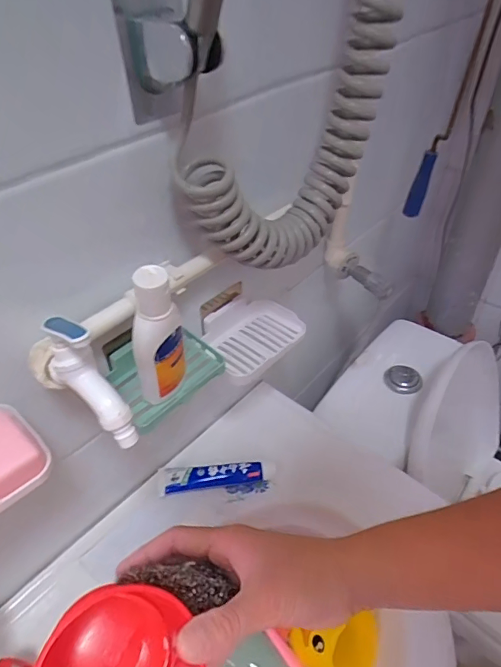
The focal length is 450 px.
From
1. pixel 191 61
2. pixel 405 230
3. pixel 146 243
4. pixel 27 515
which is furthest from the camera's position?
pixel 405 230

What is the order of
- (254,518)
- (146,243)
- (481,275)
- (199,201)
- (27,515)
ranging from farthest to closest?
(481,275)
(254,518)
(27,515)
(146,243)
(199,201)

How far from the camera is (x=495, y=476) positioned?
3.379 ft

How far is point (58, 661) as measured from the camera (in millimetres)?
285

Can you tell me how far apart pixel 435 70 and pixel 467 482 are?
2.795 feet

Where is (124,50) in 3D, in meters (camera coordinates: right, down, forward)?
(-0.101, -0.227, 0.363)

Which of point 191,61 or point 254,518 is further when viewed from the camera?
point 254,518

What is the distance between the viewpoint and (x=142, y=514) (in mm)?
626

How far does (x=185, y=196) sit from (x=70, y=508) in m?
0.45

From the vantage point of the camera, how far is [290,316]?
64.7cm

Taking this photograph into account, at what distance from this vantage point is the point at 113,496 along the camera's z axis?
645 millimetres

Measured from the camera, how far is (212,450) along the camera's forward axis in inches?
27.20

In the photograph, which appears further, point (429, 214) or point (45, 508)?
point (429, 214)

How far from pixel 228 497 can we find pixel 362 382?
1.166 ft

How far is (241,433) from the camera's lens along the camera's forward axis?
70.5 centimetres

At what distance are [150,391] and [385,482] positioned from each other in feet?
1.31

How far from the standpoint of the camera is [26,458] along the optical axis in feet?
1.13

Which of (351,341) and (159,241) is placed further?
(351,341)

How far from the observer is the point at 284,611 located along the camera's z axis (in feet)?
0.81

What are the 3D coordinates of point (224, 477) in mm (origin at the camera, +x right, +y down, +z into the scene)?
(-38, 209, 655)

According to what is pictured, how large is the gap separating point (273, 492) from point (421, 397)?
358mm

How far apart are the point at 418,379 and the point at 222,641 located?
71.8 centimetres

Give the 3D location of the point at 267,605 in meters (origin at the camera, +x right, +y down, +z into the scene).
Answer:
(0.009, 0.149, 0.247)
